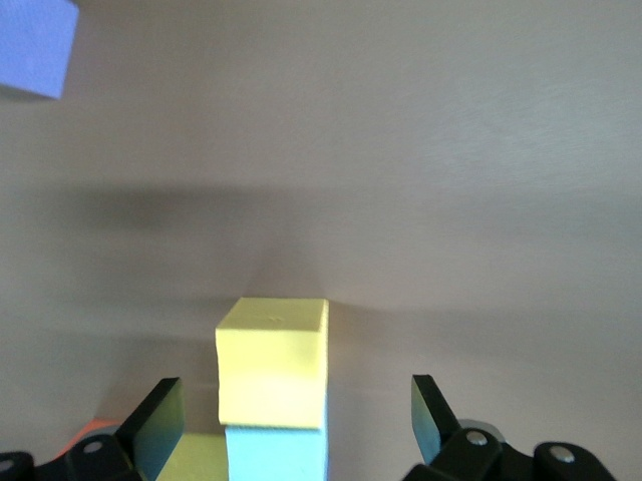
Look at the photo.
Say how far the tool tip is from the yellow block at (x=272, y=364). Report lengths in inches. 2.4
